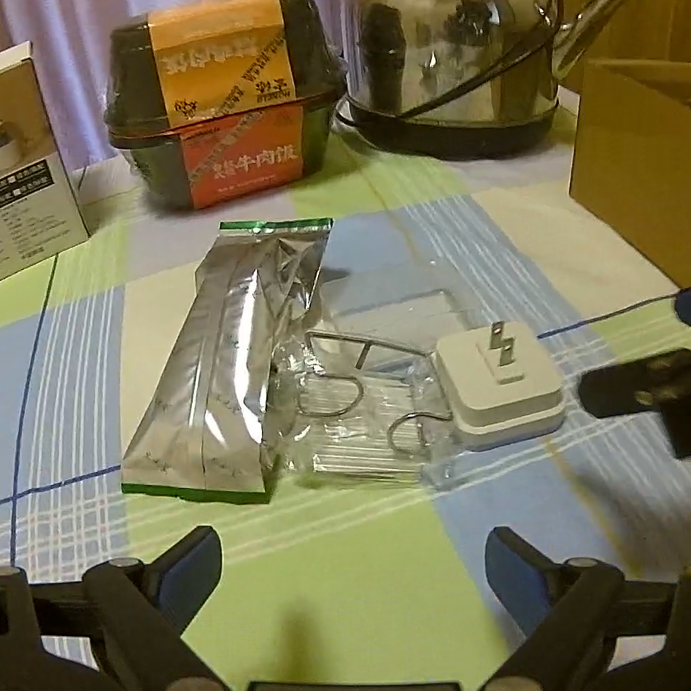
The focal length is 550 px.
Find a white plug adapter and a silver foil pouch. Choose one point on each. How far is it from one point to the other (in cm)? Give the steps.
White plug adapter: at (501, 387), depth ≈ 26.1 cm
Silver foil pouch: at (231, 369), depth ≈ 26.3 cm
Gap in the image plane ≈ 13.3 cm
Depth gap = 26.3 - 26.1 = 0.2 cm
Straight-line distance = √(gap in the image plane² + depth gap²) = √(13.3² + 0.2²) = 13.3 cm
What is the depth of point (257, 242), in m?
0.33
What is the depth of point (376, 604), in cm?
22.2
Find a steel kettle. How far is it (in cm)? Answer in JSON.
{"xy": [461, 70], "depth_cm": 41.4}
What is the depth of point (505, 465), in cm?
26.4
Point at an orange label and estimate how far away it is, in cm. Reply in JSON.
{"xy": [227, 105], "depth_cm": 36.4}
